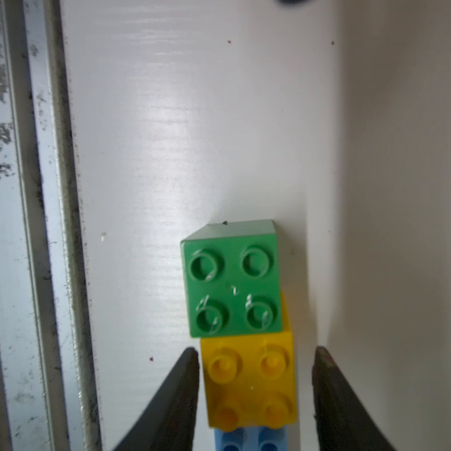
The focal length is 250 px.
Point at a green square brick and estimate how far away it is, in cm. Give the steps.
Position in the image: (230, 262)
Endpoints: (184, 282), (279, 275)
Span in the image = sqrt((279 - 184)^2 + (282 - 275)^2) = 95 px
Physical span ≈ 3.0 cm
Distance = focal length * physical span / span in the image = 250 * 3.0 / 95 = 7.9 cm
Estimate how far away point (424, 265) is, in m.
0.119
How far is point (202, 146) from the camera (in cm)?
11.2
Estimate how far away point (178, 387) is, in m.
0.076
